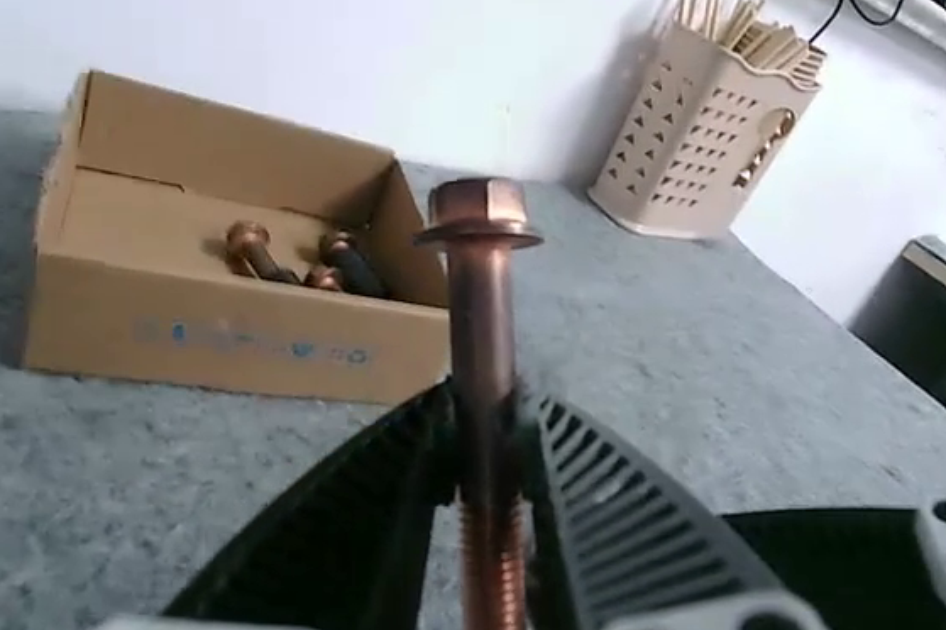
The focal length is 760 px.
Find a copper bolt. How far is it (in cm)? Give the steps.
Pixel: (481, 441)
Edge pixels: (473, 179), (524, 628)
Size in the image = sqrt((524 - 473)^2 + (628 - 179)^2) = 452 px
Real size ≈ 7.0 cm
Distance = focal length * real size / size in the image = 760 * 7.0 / 452 = 11.8 cm
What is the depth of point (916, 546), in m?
0.124
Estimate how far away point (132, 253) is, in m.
0.334
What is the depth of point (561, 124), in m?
0.624
